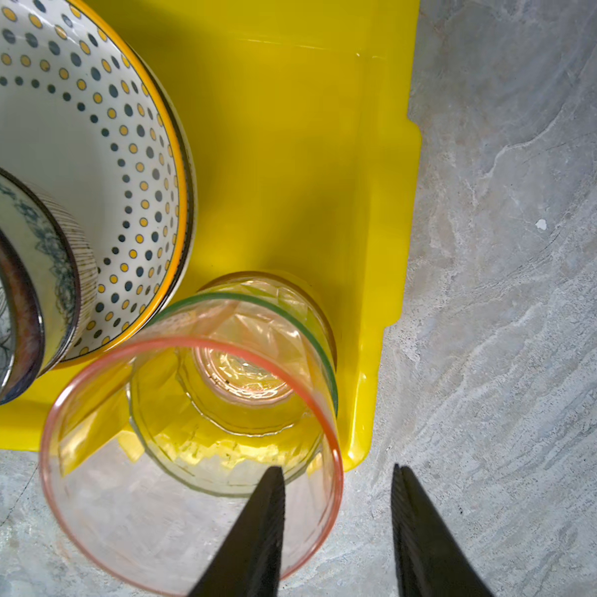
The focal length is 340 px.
fingertip-to-rectangular yellow plastic bin at (284, 77) lateral offset:
3.2 cm to the left
end effector approach distance the rectangular yellow plastic bin at (284, 77):
20.4 cm
Wrist image vertical direction from the gripper axis for the rectangular yellow plastic bin at (284, 77):
up
